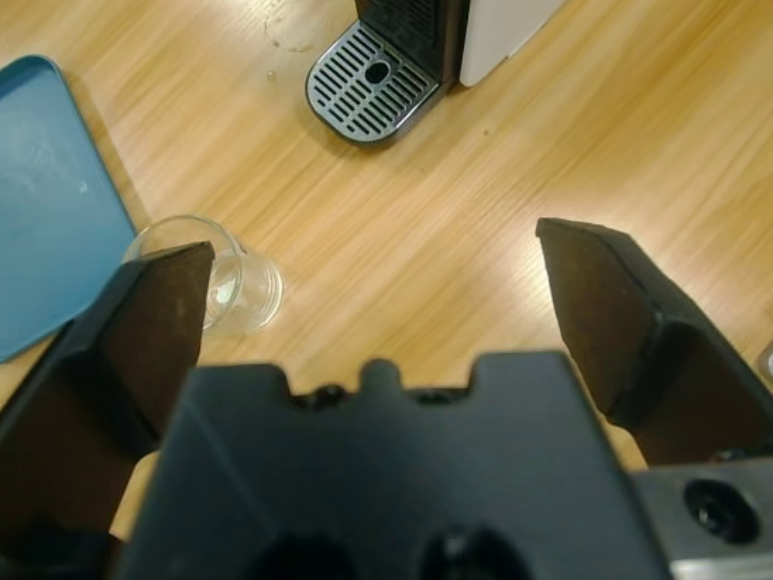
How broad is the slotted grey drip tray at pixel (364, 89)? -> My estimate is 8.3 cm.
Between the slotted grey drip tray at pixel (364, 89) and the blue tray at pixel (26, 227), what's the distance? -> That's roughly 30.1 cm.
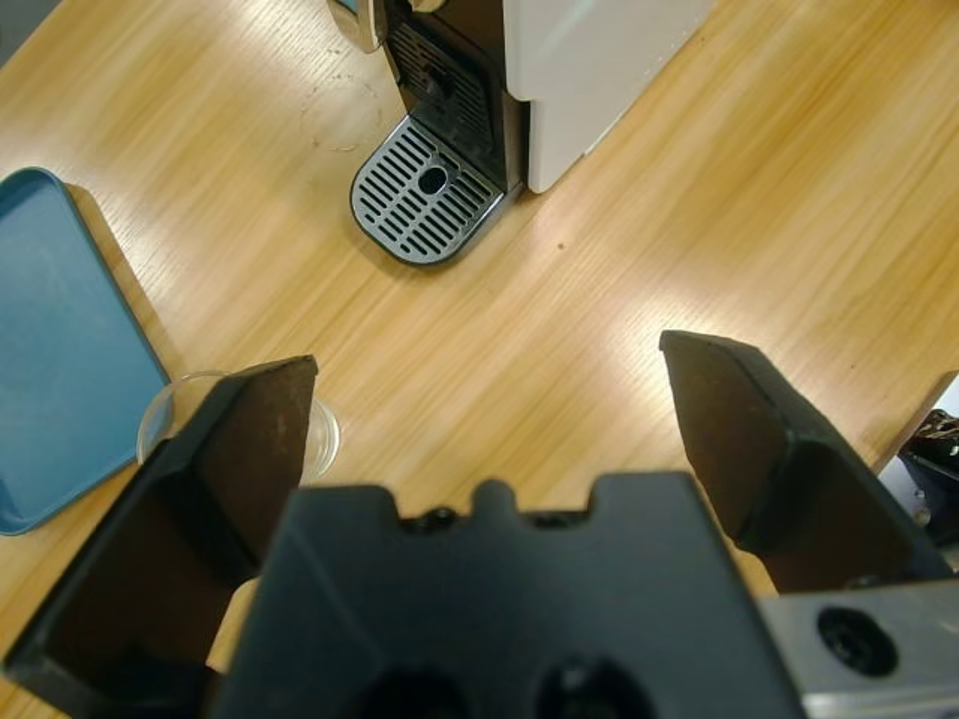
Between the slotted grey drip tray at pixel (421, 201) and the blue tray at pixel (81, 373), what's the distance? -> That's roughly 27.1 cm.
